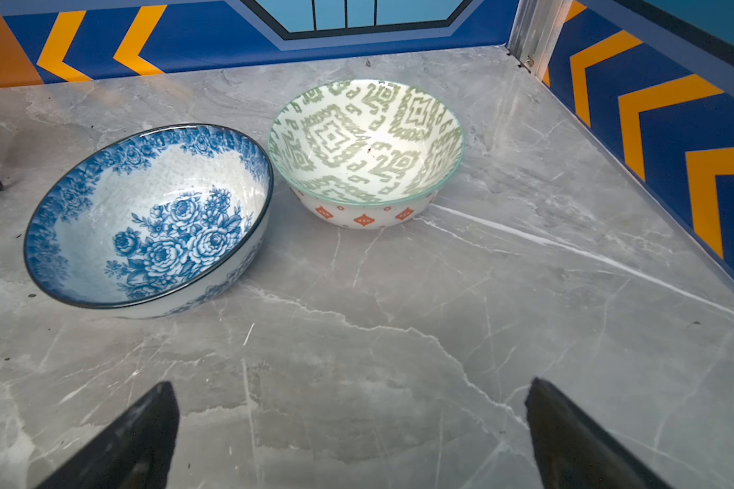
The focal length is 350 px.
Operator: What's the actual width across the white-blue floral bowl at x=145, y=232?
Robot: About 11.7 cm.
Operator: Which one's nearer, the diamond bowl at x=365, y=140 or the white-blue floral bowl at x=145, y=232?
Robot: The white-blue floral bowl.
